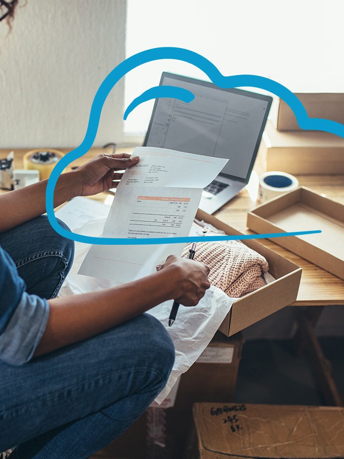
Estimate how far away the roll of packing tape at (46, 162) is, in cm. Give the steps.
Edge pixels: (59, 150), (39, 180)
True size ~ 10.5 cm
Apparent size = sqrt((59 - 39)**2 + (180 - 150)**2) = 36 px
Focal length ~ 580 px
Depth = focal length * true size / apparent size = 580 * 10.5 / 36 = 169.2 cm
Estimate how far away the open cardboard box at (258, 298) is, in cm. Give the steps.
Edge pixels: (226, 223), (227, 336)
True size ~ 23.0 cm
Apparent size = sqrt((227 - 226)**2 + (336 - 223)**2) = 113 px
Depth = focal length * true size / apparent size = 580 * 23.0 / 113 = 118.1 cm
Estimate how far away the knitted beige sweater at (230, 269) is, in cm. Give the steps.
Edge pixels: (195, 243), (261, 287)
True size ~ 17.3 cm
Apparent size = sqrt((261 - 195)**2 + (287 - 243)**2) = 79 px
Depth = focal length * true size / apparent size = 580 * 17.3 / 79 = 127.0 cm
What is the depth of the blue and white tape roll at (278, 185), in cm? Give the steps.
Edge pixels: (257, 197), (298, 180)
True size ~ 12.2 cm
Apparent size = sqrt((298 - 257)**2 + (197 - 180)**2) = 44 px
Depth = focal length * true size / apparent size = 580 * 12.2 / 44 = 160.8 cm
